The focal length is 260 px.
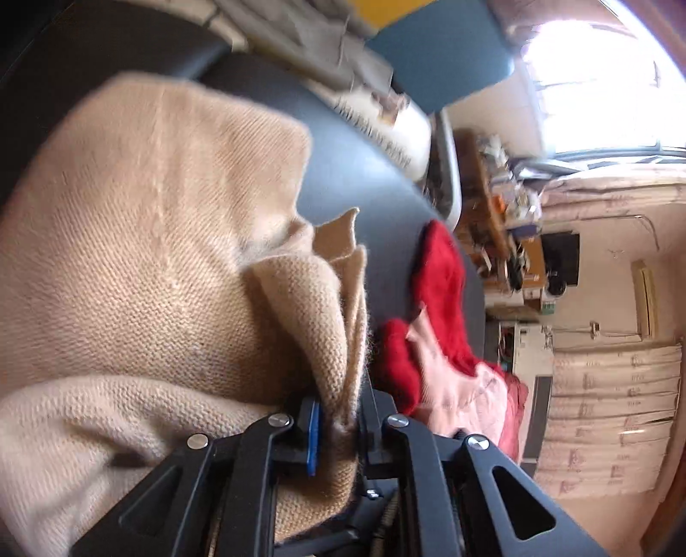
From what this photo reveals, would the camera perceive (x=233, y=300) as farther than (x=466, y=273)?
No

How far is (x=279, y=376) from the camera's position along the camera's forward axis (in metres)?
0.113

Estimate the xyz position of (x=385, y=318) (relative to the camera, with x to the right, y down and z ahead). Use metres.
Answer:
(0.060, 0.026, 0.329)

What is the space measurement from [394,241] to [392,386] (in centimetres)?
19.4

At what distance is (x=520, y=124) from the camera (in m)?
0.878

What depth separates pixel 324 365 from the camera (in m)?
0.091

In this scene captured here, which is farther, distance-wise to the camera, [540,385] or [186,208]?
[540,385]

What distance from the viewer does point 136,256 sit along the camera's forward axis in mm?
87

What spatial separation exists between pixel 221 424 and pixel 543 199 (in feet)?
5.804

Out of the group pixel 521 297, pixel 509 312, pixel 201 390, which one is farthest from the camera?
pixel 509 312

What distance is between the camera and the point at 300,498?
7.4 cm

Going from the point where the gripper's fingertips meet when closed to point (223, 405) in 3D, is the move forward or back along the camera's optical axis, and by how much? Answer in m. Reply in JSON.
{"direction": "back", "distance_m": 0.036}

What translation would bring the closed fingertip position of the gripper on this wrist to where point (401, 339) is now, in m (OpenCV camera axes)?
(0.079, 0.016, 0.184)

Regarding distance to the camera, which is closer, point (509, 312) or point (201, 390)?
point (201, 390)

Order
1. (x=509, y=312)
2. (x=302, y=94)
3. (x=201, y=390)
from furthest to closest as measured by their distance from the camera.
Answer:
(x=509, y=312) → (x=302, y=94) → (x=201, y=390)

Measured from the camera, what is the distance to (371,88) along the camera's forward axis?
47.5 centimetres

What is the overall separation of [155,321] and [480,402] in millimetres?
457

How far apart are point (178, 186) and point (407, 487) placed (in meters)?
0.149

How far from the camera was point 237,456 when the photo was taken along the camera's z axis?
0.056m

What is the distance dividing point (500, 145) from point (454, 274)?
1.074 metres

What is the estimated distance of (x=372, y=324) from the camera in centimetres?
30.9

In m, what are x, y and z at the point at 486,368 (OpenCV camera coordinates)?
(0.302, 0.141, 0.460)

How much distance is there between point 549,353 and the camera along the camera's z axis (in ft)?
6.899

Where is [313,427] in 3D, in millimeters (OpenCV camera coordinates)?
(-7, 39, 73)

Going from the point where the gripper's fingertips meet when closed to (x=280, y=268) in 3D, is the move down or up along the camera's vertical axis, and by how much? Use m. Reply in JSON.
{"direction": "up", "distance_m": 0.047}

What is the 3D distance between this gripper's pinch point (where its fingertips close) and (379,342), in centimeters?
18.6

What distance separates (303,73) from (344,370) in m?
0.582
